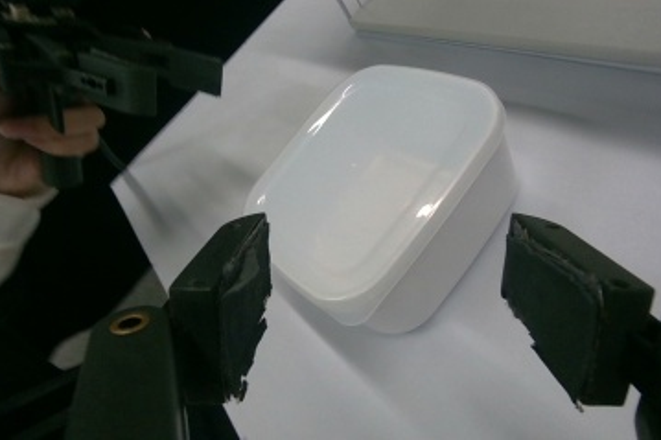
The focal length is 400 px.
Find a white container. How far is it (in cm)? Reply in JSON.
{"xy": [383, 192], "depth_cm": 17.5}
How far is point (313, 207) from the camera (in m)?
0.195
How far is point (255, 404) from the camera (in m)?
0.232
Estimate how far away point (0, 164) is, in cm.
27.0
